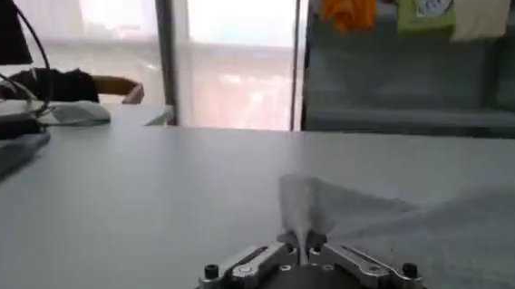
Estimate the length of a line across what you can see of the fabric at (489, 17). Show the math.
True span ≈ 18.6 cm
Opposite edges: (455, 17), (508, 17)
Span in pixels = 508 − 455 = 53 px
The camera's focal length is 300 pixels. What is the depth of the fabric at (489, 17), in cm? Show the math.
Depth = focal length × true span ÷ span in pixels = 300 × 18.6 ÷ 53 = 105.3 cm
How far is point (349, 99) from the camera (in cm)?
131.5
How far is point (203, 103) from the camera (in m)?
1.719
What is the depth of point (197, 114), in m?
1.743
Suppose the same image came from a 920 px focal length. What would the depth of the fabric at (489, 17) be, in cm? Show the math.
Depth = focal length × true span ÷ span in pixels = 920 × 18.6 ÷ 53 = 322.9 cm
